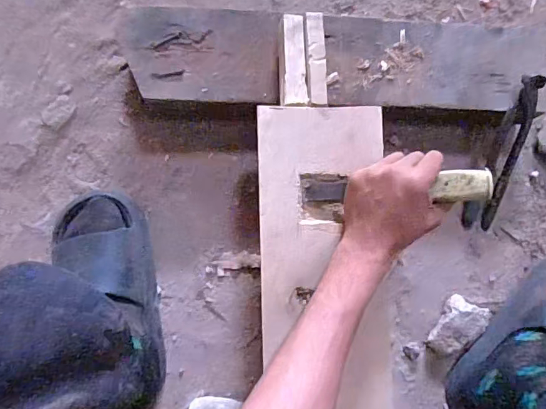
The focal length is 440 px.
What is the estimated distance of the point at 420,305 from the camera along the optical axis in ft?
1.942

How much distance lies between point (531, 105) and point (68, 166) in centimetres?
58.7

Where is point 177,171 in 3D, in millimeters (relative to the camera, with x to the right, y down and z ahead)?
(-122, -43, 594)

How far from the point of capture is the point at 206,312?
0.590 metres

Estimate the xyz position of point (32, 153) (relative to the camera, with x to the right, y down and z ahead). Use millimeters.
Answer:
(-290, -63, 574)

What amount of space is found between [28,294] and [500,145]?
546 millimetres

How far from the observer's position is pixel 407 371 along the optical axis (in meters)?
0.590

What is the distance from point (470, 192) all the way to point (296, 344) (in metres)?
0.213

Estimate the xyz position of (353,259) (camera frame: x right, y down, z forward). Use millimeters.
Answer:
(76, 51, 409)

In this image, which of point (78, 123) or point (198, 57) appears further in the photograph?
point (78, 123)

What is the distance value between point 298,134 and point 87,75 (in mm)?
300

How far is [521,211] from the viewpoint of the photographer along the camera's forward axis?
60.3 cm

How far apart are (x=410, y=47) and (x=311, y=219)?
0.838 feet

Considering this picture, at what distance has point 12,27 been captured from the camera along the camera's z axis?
569 mm

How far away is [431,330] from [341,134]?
0.996 ft

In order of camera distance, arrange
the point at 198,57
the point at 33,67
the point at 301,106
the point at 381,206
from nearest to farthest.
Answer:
the point at 381,206 < the point at 301,106 < the point at 198,57 < the point at 33,67

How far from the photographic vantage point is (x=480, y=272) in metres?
0.595

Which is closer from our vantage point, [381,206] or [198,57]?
[381,206]

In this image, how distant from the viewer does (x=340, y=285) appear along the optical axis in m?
0.393

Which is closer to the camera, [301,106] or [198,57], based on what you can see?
[301,106]

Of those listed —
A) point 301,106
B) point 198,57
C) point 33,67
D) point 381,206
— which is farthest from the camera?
point 33,67

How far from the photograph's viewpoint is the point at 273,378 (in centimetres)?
34.1

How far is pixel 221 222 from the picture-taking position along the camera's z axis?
23.57 inches
